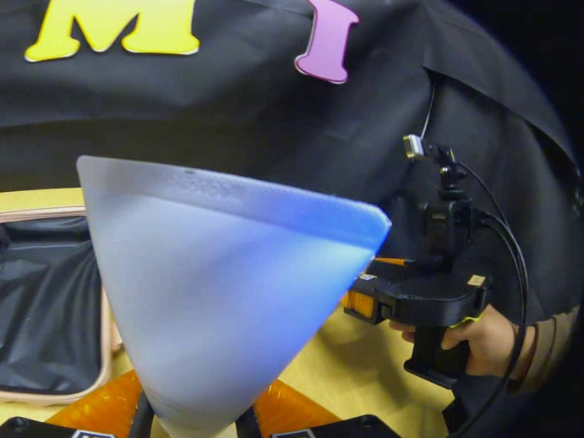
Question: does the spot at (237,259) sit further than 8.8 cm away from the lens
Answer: no

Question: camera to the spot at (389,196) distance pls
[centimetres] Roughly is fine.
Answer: ~81 cm

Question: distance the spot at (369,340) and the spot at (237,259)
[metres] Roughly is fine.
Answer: ~0.47 m

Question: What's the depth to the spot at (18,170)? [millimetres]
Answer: ~352 mm

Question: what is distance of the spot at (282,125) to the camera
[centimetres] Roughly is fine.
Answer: ~63 cm

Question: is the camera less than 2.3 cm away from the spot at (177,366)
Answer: no

